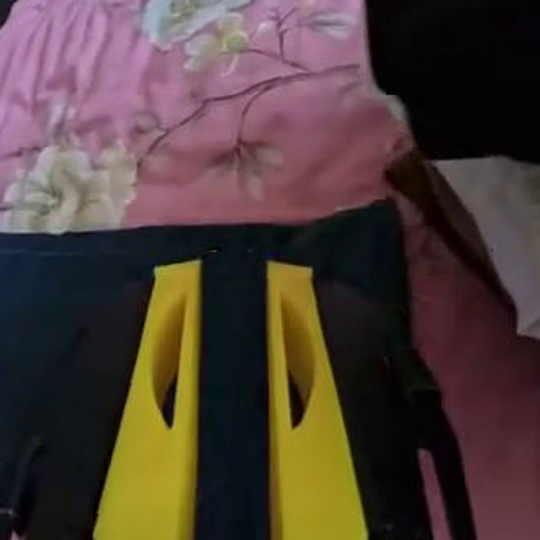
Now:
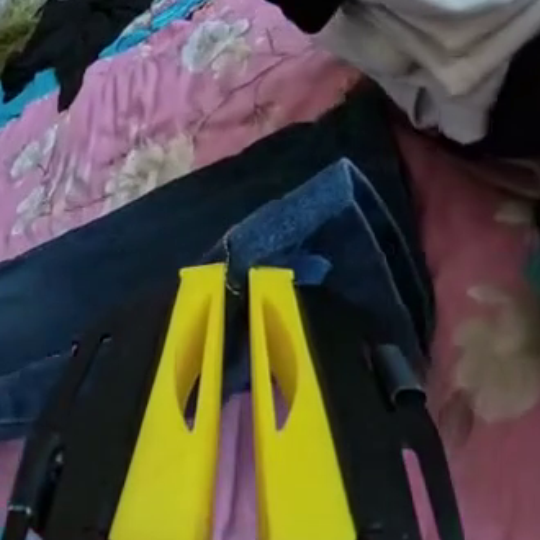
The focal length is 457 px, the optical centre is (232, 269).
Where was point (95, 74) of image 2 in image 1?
[29, 6]
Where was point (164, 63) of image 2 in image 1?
[119, 18]
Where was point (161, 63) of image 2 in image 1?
[114, 16]
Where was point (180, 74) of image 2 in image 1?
[137, 44]
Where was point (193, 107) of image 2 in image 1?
[146, 105]
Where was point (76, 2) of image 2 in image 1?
out of view
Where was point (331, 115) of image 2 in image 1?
[358, 209]
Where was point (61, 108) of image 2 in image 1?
out of view
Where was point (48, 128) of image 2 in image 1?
out of view
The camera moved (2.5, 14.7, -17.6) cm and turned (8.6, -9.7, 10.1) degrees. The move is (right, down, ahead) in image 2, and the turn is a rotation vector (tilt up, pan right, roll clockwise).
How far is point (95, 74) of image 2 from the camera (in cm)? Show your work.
Match in image 1: (29, 6)
Lens distortion: too large to triangulate
Depth ≈ 83.9 cm
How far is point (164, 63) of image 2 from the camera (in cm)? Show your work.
Match in image 1: (119, 18)
Lens distortion: too large to triangulate
Depth ≈ 70.7 cm
